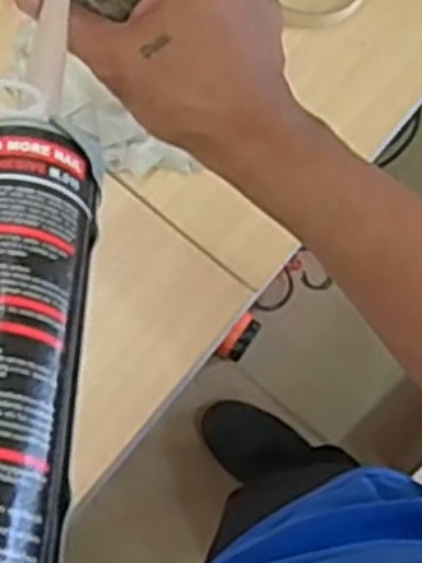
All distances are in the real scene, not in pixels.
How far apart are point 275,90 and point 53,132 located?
0.132 m

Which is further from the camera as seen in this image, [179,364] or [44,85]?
[179,364]

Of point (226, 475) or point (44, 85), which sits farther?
point (226, 475)

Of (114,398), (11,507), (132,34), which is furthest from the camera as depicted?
(114,398)

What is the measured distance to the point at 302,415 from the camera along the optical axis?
1378 mm

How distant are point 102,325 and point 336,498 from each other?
18.2 centimetres

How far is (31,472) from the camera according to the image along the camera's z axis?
25.6 centimetres

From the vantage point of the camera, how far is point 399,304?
0.389m

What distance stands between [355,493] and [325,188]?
0.764 ft

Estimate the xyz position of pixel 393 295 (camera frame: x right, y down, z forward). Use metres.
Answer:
(0.075, 0.005, 0.388)

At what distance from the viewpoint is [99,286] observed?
2.027ft

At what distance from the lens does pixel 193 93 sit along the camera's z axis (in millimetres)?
386

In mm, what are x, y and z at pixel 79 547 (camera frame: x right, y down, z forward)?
(-185, 370, 1337)

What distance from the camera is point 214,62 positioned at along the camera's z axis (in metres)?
0.384

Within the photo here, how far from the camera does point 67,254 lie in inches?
11.41

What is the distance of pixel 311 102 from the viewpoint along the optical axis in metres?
0.636

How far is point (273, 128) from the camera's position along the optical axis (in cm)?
38.7

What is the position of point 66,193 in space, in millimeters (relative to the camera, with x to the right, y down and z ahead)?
(-47, -28, 298)

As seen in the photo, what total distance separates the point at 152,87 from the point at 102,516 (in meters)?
1.055

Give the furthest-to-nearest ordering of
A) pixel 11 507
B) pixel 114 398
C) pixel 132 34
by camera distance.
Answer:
1. pixel 114 398
2. pixel 132 34
3. pixel 11 507

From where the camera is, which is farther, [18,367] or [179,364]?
[179,364]

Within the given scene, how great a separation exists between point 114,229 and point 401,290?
0.274 meters

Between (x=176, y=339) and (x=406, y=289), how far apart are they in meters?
0.244
